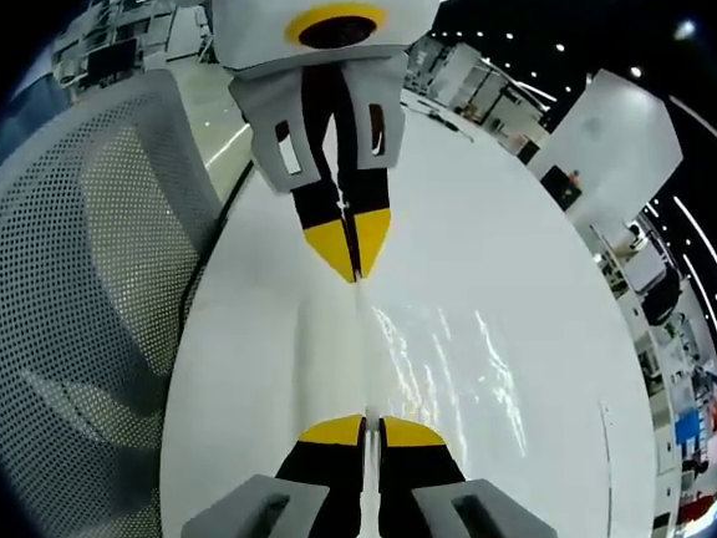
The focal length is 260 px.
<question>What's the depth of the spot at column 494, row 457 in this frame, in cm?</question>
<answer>17 cm</answer>
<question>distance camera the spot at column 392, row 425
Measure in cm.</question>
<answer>9 cm</answer>
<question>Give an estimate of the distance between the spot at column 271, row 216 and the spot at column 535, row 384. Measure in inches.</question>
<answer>14 in</answer>
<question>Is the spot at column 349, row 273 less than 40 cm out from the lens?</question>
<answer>yes</answer>
